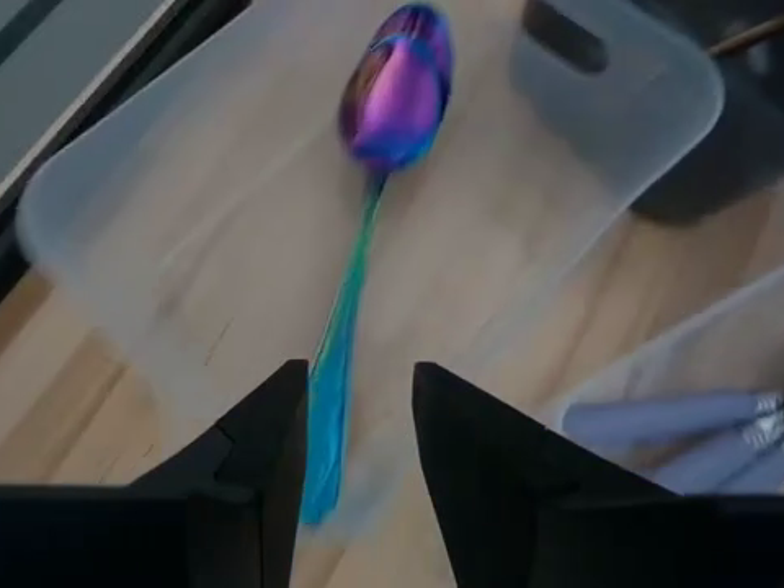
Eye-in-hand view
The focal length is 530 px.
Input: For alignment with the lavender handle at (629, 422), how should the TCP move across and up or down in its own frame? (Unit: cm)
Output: right 10.9cm / down 5.9cm
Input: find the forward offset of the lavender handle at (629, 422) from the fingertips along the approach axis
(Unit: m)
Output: 0.079m
